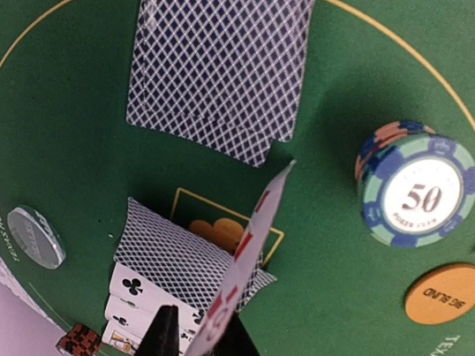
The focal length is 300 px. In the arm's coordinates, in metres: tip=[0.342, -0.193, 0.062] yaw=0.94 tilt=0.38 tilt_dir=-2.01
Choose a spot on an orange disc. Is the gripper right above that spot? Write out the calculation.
Orange disc: at (443, 296)
Going straight down, the gripper lands at: (239, 219)
Gap right in the picture ~ 0.121 m
Gap up in the picture ~ -0.027 m
Picture right, in the arm's axes = (cos(yaw), sin(yaw)) = (cos(0.94), sin(0.94)) = (0.590, 0.808)
Picture up, in the arm's axes = (-sin(yaw), cos(yaw)) = (-0.808, 0.590)
Move = gap right * picture right + gap up * picture up = 0.121 * (0.590, 0.808) + (-0.027) * (-0.808, 0.590) = (0.093, 0.082) m
Target = tip + move = (0.342, -0.193) + (0.093, 0.082) = (0.435, -0.111) m
Length of the move = sqrt(0.093**2 + 0.082**2) = 0.124 m
Lined up (within 0.02 m)? 0.124 >= 0.02, so no
